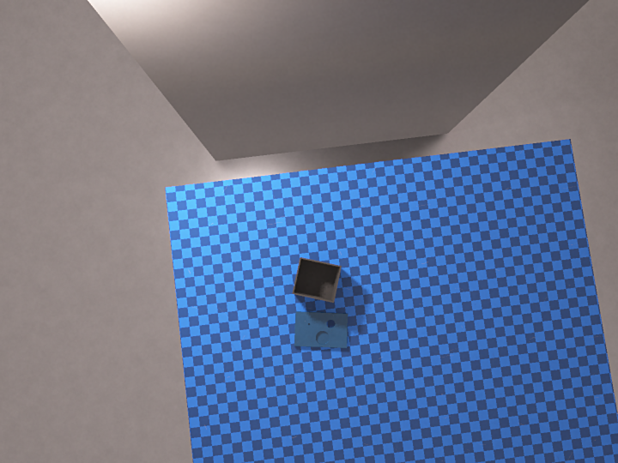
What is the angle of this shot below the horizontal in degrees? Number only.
85
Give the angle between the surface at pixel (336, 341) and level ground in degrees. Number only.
0
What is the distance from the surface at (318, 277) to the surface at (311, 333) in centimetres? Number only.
12.6
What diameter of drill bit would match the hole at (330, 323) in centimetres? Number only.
1.9
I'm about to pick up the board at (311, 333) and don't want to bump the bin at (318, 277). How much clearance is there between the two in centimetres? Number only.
2.6
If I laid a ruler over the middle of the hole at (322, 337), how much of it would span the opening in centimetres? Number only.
3.0
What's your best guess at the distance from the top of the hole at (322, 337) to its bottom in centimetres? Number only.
0.5
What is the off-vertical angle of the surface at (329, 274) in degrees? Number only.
90
